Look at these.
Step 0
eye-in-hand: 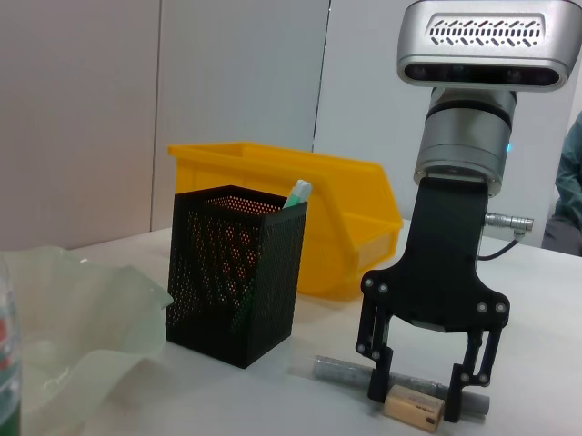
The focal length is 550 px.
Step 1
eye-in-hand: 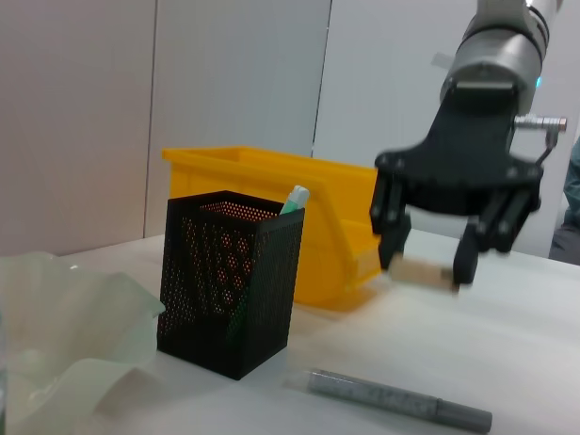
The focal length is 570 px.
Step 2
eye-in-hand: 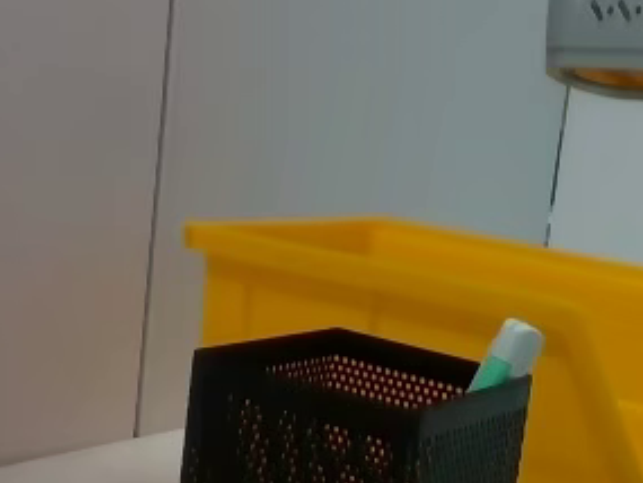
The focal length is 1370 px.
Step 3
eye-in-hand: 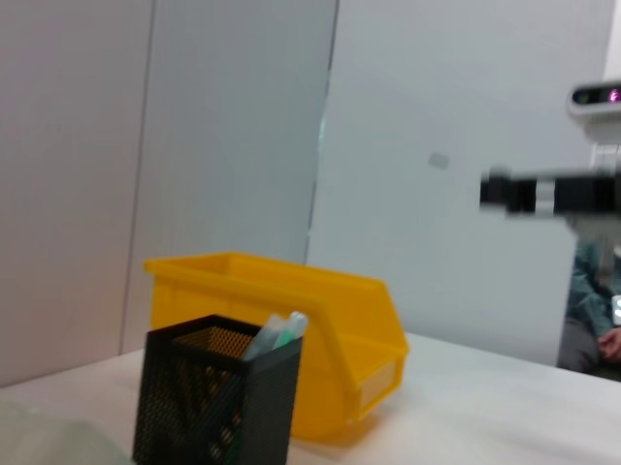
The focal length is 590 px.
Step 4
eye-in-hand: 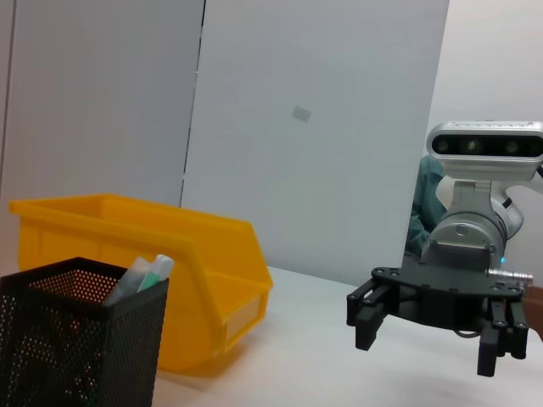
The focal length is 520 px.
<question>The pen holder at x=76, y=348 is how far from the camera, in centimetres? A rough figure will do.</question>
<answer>About 28cm</answer>
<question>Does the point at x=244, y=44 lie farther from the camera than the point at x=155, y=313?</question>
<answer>Yes</answer>
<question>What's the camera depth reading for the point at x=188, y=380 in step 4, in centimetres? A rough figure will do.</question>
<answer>About 44cm</answer>
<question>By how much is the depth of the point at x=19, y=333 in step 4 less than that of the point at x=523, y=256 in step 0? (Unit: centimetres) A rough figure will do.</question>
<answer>47cm</answer>
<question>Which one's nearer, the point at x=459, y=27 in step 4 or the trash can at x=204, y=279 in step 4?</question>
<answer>The trash can at x=204, y=279 in step 4</answer>
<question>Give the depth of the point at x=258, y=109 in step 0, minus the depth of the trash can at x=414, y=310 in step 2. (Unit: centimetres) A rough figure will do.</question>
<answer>33cm</answer>
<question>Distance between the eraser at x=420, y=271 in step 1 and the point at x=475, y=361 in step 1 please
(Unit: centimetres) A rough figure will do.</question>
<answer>About 15cm</answer>
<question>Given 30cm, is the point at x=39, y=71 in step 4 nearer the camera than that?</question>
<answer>No</answer>
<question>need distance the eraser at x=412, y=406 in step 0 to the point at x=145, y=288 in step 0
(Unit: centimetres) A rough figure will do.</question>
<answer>About 18cm</answer>
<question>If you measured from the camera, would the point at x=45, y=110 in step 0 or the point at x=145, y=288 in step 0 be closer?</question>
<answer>The point at x=145, y=288 in step 0</answer>
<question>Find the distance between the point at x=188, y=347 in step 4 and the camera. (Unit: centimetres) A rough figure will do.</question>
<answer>About 43cm</answer>
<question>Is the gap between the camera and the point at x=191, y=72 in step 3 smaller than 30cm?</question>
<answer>No</answer>
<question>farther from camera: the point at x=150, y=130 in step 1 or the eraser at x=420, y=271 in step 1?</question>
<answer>The point at x=150, y=130 in step 1</answer>
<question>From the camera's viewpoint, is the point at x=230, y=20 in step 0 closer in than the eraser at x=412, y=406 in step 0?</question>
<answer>No</answer>
